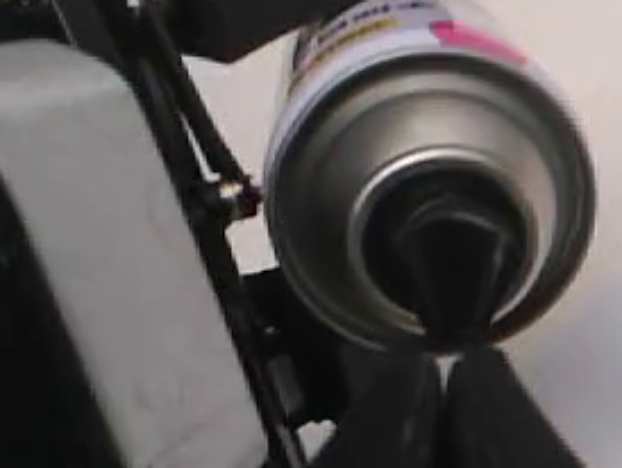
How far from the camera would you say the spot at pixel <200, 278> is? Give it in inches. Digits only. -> 6.5
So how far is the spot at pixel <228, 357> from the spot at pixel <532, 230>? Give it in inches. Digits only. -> 2.0
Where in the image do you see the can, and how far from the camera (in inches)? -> <430, 187>, 6.7 inches
